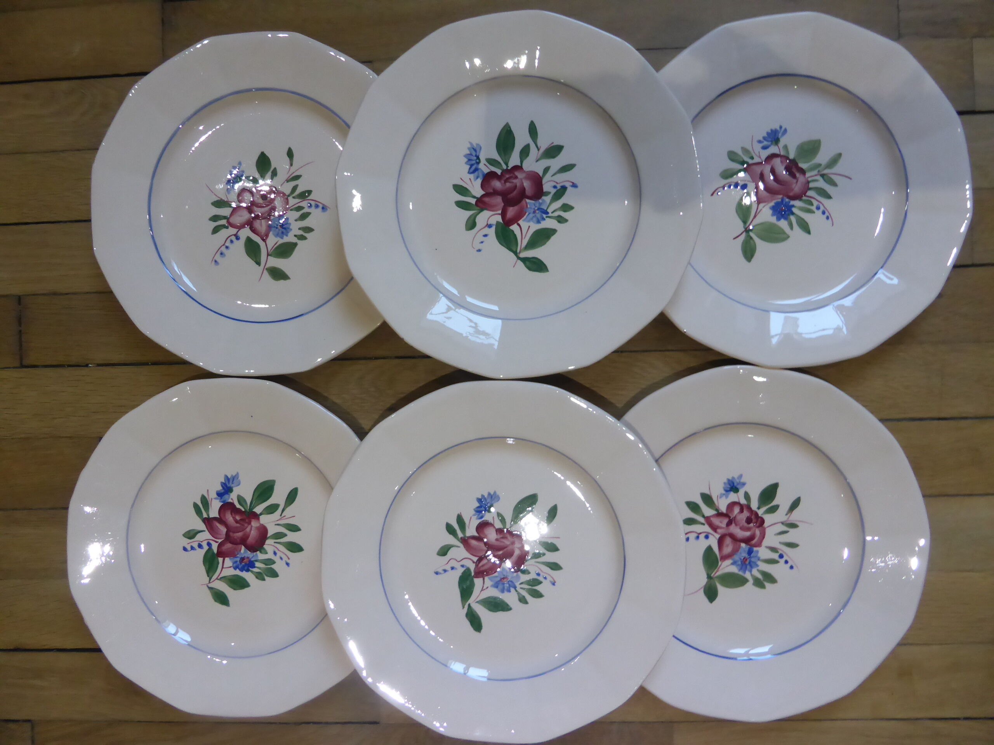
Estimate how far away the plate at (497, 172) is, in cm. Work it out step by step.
Endpoints: (519, 11), (519, 377)
Actual size ≈ 24.6 cm
Apparent size = 377 − 11 = 366 px
Focal length ≈ 720 px
Distance = focal length × actual size / apparent size = 720 × 24.6 / 366 = 48.4 cm
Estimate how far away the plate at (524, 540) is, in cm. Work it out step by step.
Endpoints: (321, 567), (684, 565)
Actual size ≈ 24.4 cm
Apparent size = √((684 − 321)² + (567 − 565)²) = 363 px
Distance = focal length × actual size / apparent size = 720 × 24.4 / 363 = 48.4 cm
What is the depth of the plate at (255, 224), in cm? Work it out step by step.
Endpoints: (236, 34), (236, 375)
Actual size ≈ 24.3 cm
Apparent size = 375 − 34 = 341 px
Distance = focal length × actual size / apparent size = 720 × 24.3 / 341 = 51.3 cm
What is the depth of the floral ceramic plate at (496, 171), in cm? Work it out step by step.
Endpoints: (517, 11), (517, 377)
Actual size ≈ 24.6 cm
Apparent size = 377 − 11 = 366 px
Distance = focal length × actual size / apparent size = 720 × 24.6 / 366 = 48.4 cm
